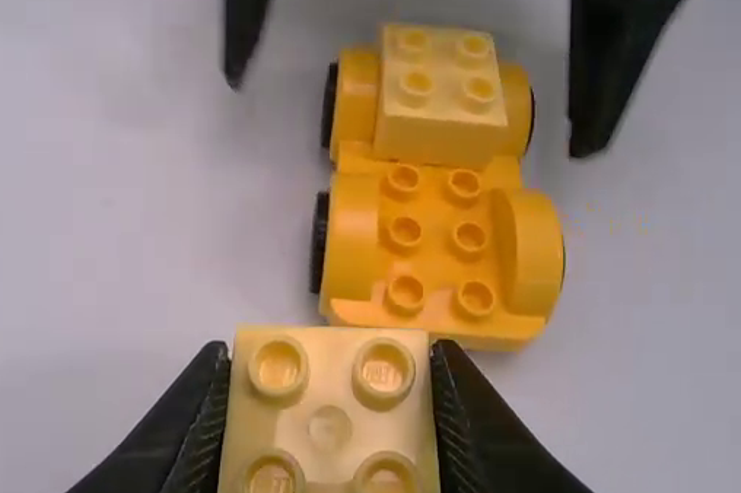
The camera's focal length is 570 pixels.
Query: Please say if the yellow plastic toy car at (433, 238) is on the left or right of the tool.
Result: right
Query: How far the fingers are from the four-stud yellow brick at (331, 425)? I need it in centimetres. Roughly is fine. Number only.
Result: 1
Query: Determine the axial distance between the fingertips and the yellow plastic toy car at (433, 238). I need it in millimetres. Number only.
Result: 51
